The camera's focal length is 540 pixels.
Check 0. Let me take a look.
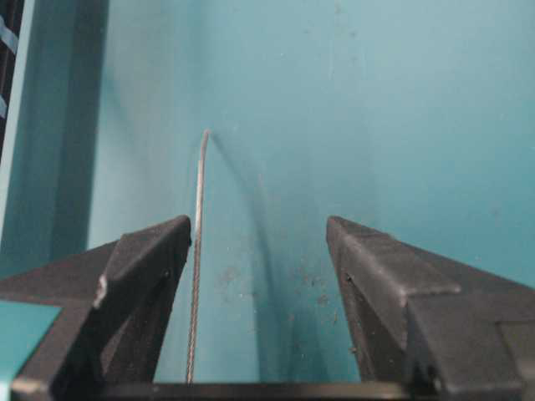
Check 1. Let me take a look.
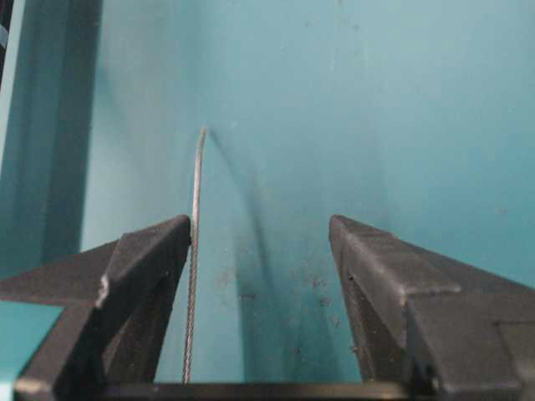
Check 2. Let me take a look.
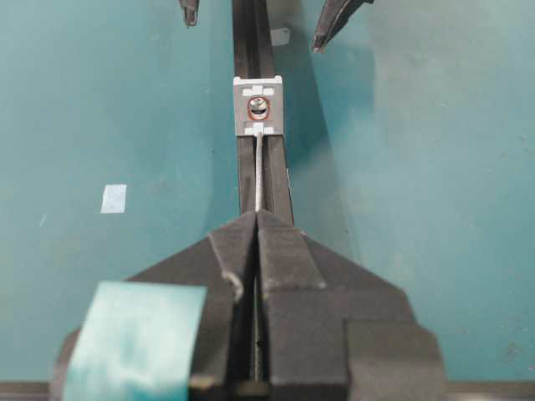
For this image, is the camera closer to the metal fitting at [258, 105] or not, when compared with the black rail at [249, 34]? Yes
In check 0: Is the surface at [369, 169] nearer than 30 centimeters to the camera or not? Yes
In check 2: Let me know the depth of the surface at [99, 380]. I'd say 7.8 centimeters.
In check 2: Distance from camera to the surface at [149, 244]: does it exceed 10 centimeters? Yes
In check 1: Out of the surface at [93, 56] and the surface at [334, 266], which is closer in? The surface at [334, 266].
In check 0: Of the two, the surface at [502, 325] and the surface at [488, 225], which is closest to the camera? The nearer one is the surface at [502, 325].
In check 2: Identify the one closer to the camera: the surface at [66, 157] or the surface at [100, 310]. Pretty sure it's the surface at [100, 310].
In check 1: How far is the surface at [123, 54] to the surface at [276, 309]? Just about 12.2 centimeters.
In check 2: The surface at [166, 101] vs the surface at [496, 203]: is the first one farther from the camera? Yes
